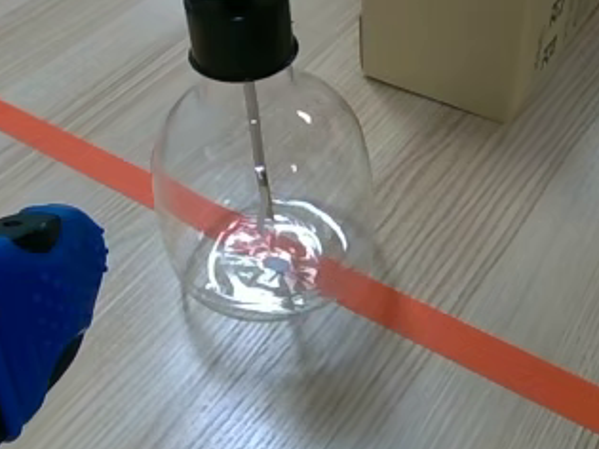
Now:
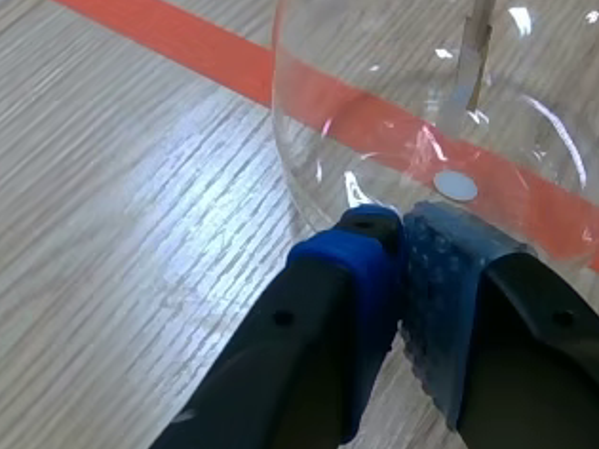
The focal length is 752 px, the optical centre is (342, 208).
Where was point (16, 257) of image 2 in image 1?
hidden
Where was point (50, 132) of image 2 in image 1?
hidden
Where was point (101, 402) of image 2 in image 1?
[64, 379]
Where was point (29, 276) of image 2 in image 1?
hidden
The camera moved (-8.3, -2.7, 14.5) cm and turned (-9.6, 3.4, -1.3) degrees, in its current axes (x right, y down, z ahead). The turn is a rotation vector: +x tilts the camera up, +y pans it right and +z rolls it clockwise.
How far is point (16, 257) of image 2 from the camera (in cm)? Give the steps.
In image 1: hidden, so can't triangulate
Estimated depth ≈ 19.1 cm
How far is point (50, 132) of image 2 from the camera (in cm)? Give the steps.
In image 1: hidden, so can't triangulate
Estimated depth ≈ 21.5 cm
